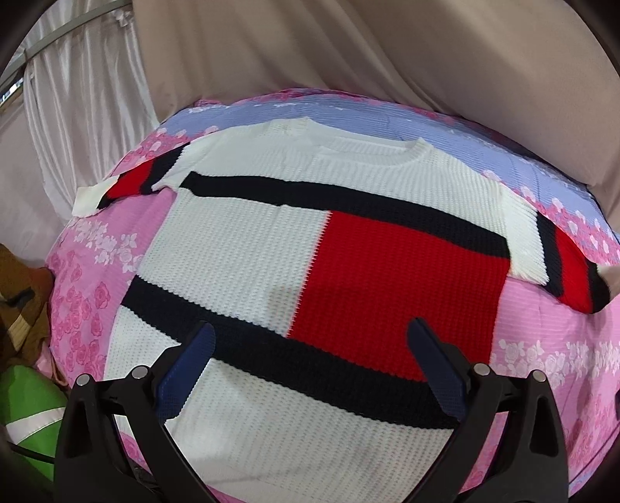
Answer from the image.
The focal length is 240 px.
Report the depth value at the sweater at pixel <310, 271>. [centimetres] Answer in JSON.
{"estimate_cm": 24.7}
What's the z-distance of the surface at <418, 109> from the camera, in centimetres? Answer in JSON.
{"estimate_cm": 47.7}
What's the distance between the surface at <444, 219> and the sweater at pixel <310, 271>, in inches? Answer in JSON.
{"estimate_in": 7.2}
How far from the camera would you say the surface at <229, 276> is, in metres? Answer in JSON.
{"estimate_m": 0.248}
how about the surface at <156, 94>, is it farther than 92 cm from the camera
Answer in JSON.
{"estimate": false}
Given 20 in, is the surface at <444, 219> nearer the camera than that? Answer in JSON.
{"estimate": true}
